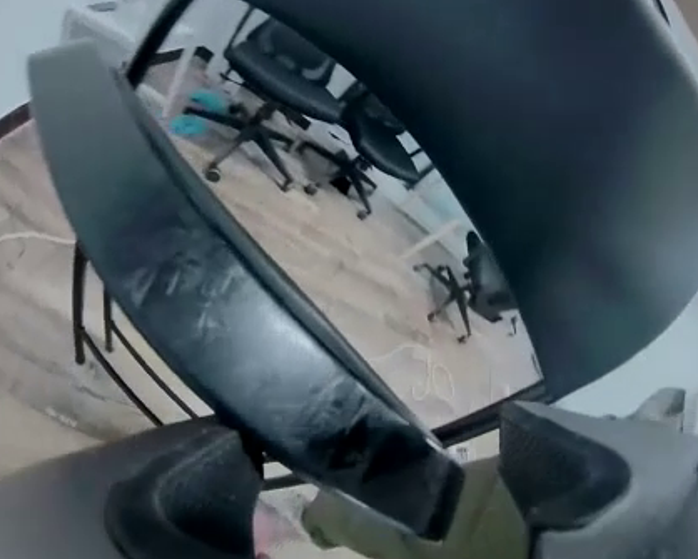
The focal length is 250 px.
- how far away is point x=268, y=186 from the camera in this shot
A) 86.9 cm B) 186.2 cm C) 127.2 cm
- C
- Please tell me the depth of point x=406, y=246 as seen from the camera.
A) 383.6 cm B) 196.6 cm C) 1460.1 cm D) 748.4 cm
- B
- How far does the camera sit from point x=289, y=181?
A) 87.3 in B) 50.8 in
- B
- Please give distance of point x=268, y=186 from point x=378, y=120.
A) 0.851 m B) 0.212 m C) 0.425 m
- A
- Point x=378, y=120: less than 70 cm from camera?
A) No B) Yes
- A
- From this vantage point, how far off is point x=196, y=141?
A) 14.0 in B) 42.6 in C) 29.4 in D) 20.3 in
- B
